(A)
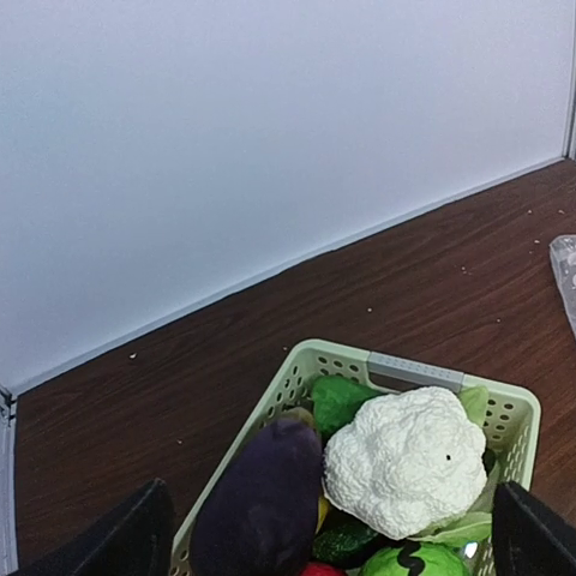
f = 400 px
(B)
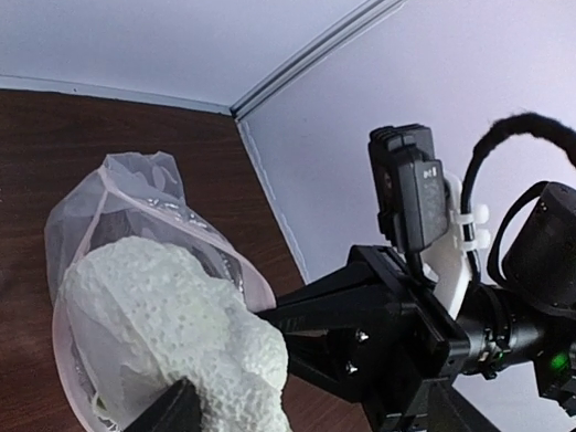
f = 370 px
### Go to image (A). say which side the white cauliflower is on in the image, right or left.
right

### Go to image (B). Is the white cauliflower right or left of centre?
left

